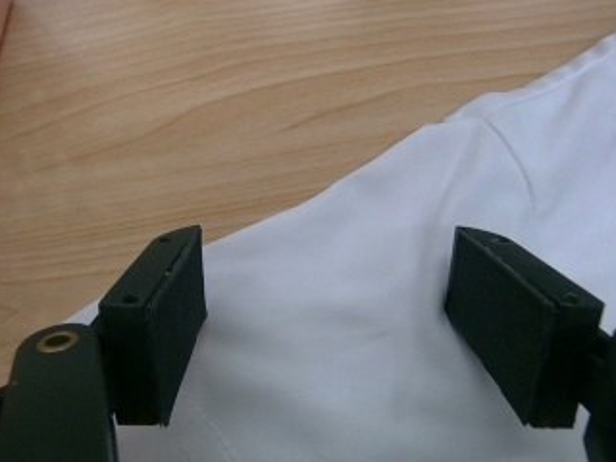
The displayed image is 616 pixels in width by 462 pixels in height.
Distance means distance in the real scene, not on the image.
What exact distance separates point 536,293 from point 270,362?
0.205 ft

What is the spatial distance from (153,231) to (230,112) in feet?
0.17

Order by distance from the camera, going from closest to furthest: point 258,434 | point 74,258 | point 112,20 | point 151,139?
point 258,434 → point 74,258 → point 151,139 → point 112,20

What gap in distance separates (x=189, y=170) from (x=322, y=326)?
0.07m

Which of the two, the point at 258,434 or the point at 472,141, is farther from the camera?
the point at 472,141

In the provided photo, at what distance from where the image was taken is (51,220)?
12.6 cm

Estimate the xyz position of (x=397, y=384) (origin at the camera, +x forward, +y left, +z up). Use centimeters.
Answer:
(10.1, -2.1, -3.7)

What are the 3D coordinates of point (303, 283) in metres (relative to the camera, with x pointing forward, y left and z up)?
(0.113, 0.001, -0.014)

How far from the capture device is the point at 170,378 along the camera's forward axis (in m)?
0.07

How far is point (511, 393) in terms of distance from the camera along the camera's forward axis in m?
0.07

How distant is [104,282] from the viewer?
0.12 metres

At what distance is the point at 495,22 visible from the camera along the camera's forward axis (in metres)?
0.16

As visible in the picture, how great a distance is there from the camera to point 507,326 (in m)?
0.08

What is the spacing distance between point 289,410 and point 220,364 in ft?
0.07

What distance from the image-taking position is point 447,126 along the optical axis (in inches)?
5.43

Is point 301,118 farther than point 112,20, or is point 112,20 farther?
point 112,20

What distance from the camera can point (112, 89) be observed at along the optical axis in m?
0.15
